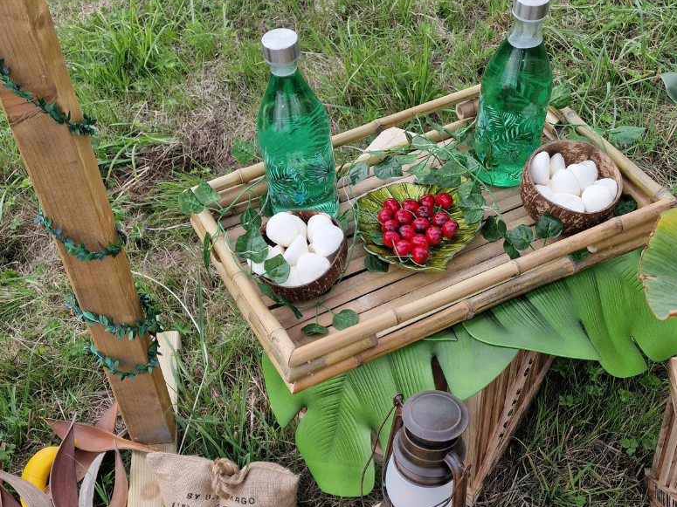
I want to know how far the wooden plank near <148, 499> is from the camera. Round it. -> The wooden plank near <148, 499> is at a depth of 1.7 m.
Let me know the depth of the oil lantern near <424, 480>. Round it. -> The z-distance from the camera to the oil lantern near <424, 480> is 1.3 m.
Looking at this photo, what's the depth of the bamboo tray near <418, 291>? Round it. -> In camera coordinates, the bamboo tray near <418, 291> has a depth of 1.5 m.
How far does the camera sit from the burlap sack near <225, 506>? Round it. -> The burlap sack near <225, 506> has a depth from the camera of 1.6 m.
depth from camera for the green leaf bowl near <400, 195>
Round it. -> The distance between the lens and the green leaf bowl near <400, 195> is 1.6 m.
